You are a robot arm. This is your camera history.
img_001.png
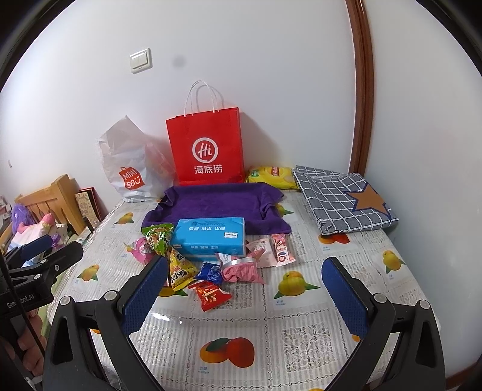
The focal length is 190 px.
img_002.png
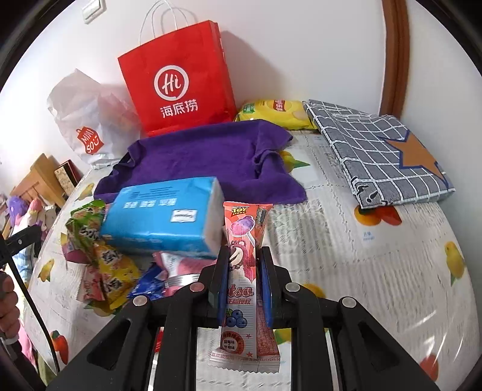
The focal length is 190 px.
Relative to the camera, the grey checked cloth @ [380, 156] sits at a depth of 26.3 cm.
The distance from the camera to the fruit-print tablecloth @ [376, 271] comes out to 16.0 cm.
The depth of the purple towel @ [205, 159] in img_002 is 34.5 cm.
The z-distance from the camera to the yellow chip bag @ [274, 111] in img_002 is 38.3 cm.
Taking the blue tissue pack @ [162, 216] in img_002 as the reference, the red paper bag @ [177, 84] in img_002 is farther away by 13.2 cm.
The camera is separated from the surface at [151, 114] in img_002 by 36.5 cm.
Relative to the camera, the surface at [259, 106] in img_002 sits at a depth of 39.2 cm.
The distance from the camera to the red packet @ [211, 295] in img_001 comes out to 28.4 cm.
